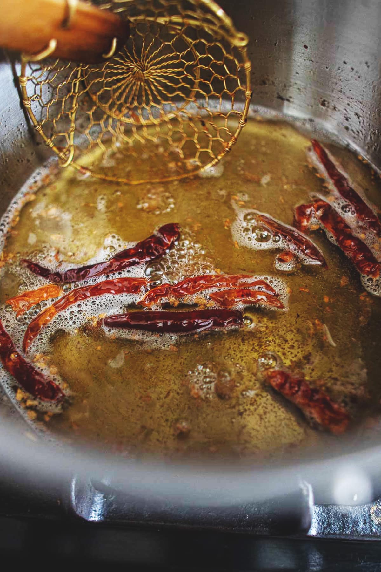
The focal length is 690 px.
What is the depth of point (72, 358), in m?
0.312
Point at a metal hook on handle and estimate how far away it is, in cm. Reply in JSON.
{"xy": [41, 53], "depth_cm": 28.4}
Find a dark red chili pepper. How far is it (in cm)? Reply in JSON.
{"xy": [117, 261], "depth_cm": 33.4}
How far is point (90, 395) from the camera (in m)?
0.303
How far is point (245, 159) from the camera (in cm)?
37.9
